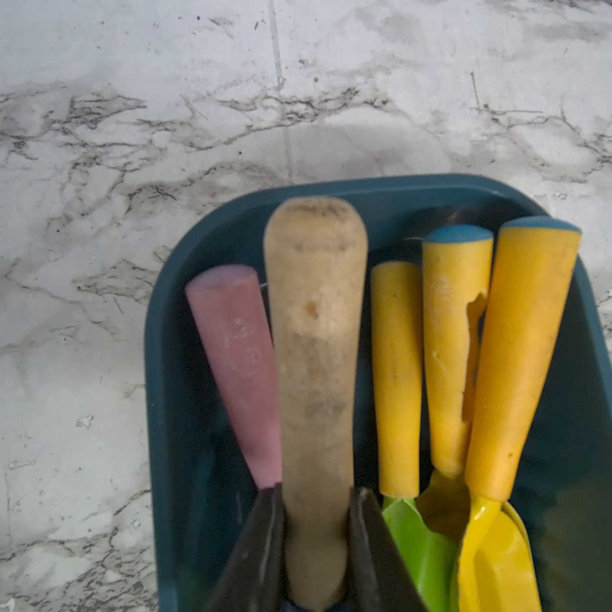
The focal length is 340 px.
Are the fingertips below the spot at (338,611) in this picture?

No.

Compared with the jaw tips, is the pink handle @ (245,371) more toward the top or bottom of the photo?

Top.

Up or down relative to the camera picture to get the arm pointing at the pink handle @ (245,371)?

Up.

